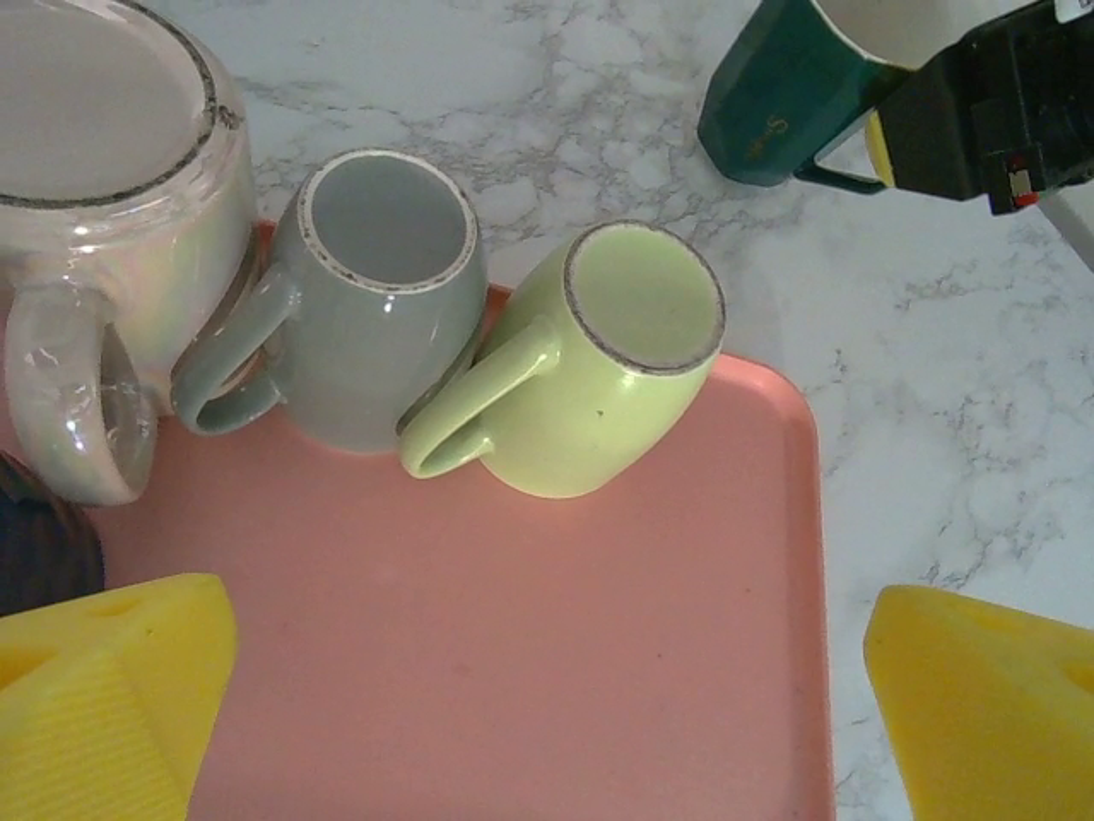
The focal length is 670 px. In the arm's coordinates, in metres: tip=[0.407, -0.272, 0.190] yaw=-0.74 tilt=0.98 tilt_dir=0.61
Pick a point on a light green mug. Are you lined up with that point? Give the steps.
Light green mug: at (607, 368)
Where the gripper would land, going straight down: (403, 674)
Gap right in the image ≈ 0.041 m
Gap up in the image ≈ 0.083 m
Image right, in the arm's axes = (cos(yaw), sin(yaw)) = (cos(-0.74), sin(-0.74)) = (0.738, -0.674)
Image up, in the arm's axes = (-sin(yaw), cos(yaw)) = (0.674, 0.738)
Move = gap right × image right + gap up × image up = 0.041 × (0.738, -0.674) + 0.083 × (0.674, 0.738) = (0.086, 0.034) m
New position = tip + move = (0.407, -0.272) + (0.086, 0.034) = (0.493, -0.238) m
Length of the move = √(0.086² + 0.034²) = 0.092 m
Lined up (within 0.02 m)? 0.092 ≥ 0.02, so no
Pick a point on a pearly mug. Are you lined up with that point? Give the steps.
Pearly mug: at (103, 189)
Where the gripper would land, going straight down: (403, 674)
Gap right in the image ≈ -0.096 m
Gap up in the image ≈ 0.099 m
Image right, in the arm's axes = (cos(yaw), sin(yaw)) = (cos(-0.74), sin(-0.74)) = (0.738, -0.674)
Image up, in the arm's axes = (-sin(yaw), cos(yaw)) = (0.674, 0.738)
Move = gap right × image right + gap up × image up = -0.096 × (0.738, -0.674) + 0.099 × (0.674, 0.738) = (-0.004, 0.138) m
New position = tip + move = (0.407, -0.272) + (-0.004, 0.138) = (0.403, -0.134) m
Length of the move = √((-0.004)² + 0.138²) = 0.138 m
Lined up (within 0.02 m)? 0.138 ≥ 0.02, so no
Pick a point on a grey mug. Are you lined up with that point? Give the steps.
Grey mug: at (380, 291)
Where the gripper would land, going straight down: (403, 674)
Gap right in the image ≈ -0.029 m
Gap up in the image ≈ 0.094 m
Image right, in the arm's axes = (cos(yaw), sin(yaw)) = (cos(-0.74), sin(-0.74)) = (0.738, -0.674)
Image up, in the arm's axes = (-sin(yaw), cos(yaw)) = (0.674, 0.738)
Move = gap right × image right + gap up × image up = -0.029 × (0.738, -0.674) + 0.094 × (0.674, 0.738) = (0.042, 0.089) m
New position = tip + move = (0.407, -0.272) + (0.042, 0.089) = (0.449, -0.183) m
Length of the move = √(0.042² + 0.089²) = 0.098 m
Lined up (within 0.02 m)? 0.098 ≥ 0.02, so no
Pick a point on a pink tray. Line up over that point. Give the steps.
Pink tray: at (513, 685)
Where the gripper would land, going straight down: (403, 674)
Gap right in the image ≈ 0.042 m
Gap up in the image ≈ -0.003 m
Image right, in the arm's axes = (cos(yaw), sin(yaw)) = (cos(-0.74), sin(-0.74)) = (0.738, -0.674)
Image up, in the arm's axes = (-sin(yaw), cos(yaw)) = (0.674, 0.738)
Move = gap right × image right + gap up × image up = 0.042 × (0.738, -0.674) + (-0.003) × (0.674, 0.738) = (0.029, -0.031) m
New position = tip + move = (0.407, -0.272) + (0.029, -0.031) = (0.436, -0.303) m
Length of the move = √(0.029² + (-0.031)²) = 0.042 m
Lined up before the move (within 0.02 m)? 0.042 ≥ 0.02, so no
